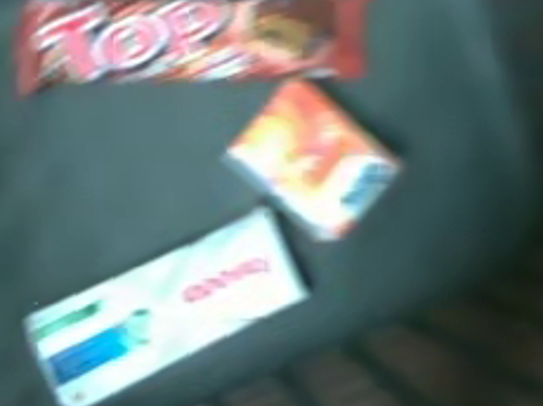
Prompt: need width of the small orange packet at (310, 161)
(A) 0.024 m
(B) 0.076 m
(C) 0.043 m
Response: (B)

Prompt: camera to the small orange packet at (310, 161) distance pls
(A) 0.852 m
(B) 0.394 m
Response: (B)

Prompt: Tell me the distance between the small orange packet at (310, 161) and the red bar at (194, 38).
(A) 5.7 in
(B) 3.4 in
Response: (B)

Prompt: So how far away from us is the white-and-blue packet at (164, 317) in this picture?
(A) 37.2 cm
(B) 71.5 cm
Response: (A)

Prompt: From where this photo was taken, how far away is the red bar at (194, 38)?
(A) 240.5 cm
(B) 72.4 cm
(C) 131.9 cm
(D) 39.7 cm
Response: (D)

